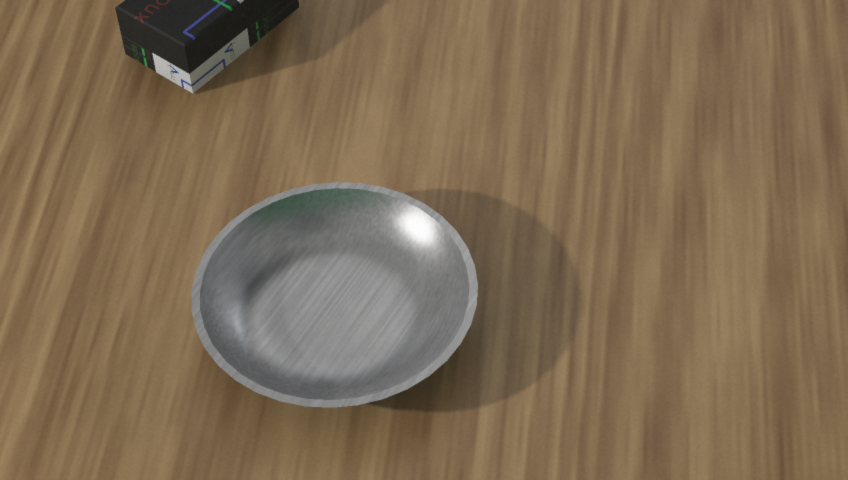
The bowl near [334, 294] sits 55 centimetres from the camera.
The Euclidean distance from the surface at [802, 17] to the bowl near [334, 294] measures 24 centimetres.
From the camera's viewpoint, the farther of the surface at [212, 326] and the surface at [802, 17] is the surface at [802, 17].
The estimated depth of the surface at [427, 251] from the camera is 56 centimetres.
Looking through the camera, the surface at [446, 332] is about 53 centimetres away.
